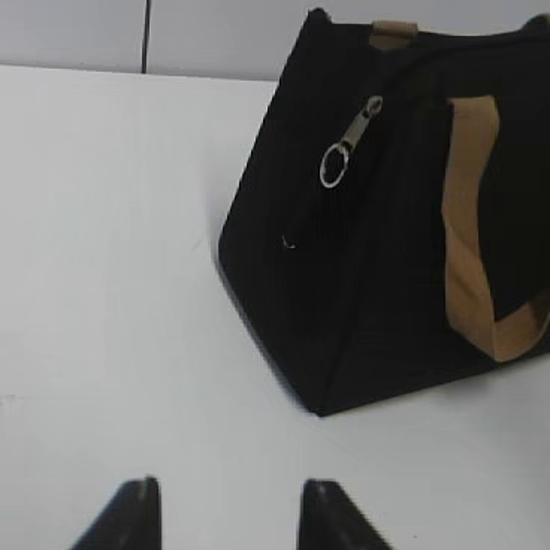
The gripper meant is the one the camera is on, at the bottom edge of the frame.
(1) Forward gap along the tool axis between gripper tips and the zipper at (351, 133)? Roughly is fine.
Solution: ~25 cm
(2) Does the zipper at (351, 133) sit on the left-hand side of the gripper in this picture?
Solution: no
